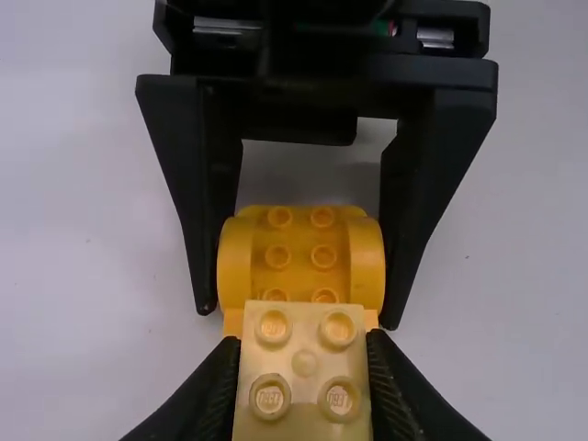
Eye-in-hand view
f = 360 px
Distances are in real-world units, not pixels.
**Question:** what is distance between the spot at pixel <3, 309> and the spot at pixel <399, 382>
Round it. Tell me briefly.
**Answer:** About 0.16 metres.

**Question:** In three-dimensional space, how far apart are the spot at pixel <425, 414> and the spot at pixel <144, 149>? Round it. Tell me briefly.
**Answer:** That's roughly 0.18 metres.

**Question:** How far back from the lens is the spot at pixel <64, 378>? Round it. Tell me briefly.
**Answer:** It's about 0.13 metres away.

